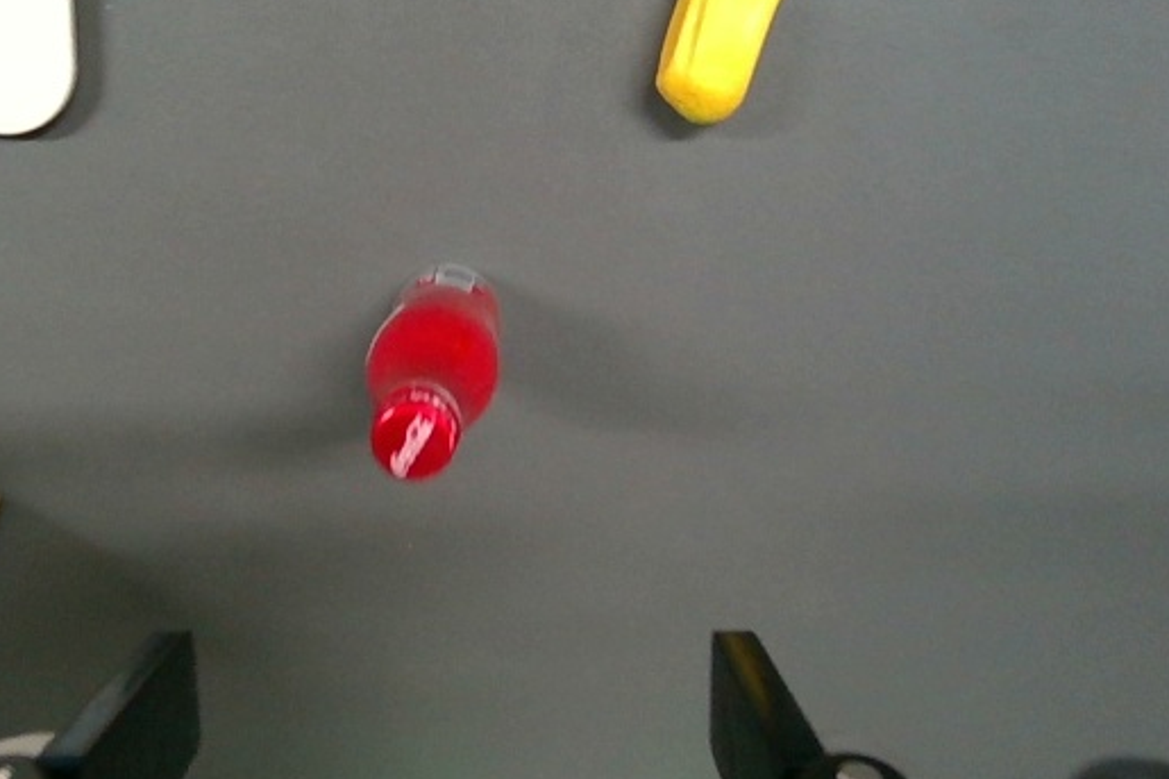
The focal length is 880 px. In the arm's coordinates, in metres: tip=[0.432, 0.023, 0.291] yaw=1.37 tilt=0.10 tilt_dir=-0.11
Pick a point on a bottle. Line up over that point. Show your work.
Bottle: at (432, 373)
Going straight down, the gripper lands at: (466, 424)
Offset right in the image ≈ -0.012 m
Offset up in the image ≈ 0.012 m
Image right, in the arm's axes = (cos(yaw), sin(yaw)) = (cos(1.37), sin(1.37)) = (0.199, 0.980)
Image up, in the arm's axes = (-sin(yaw), cos(yaw)) = (-0.980, 0.199)
Move = offset right × image right + offset up × image up = -0.012 × (0.199, 0.980) + 0.012 × (-0.980, 0.199) = (-0.014, -0.009) m
Target = tip + move = (0.432, 0.023) + (-0.014, -0.009) = (0.418, 0.014) m
Distance to move = √((-0.014)² + (-0.009)²) = 0.017 m
Lined up before moving (within 0.02 m)? 0.017 < 0.02, so yes
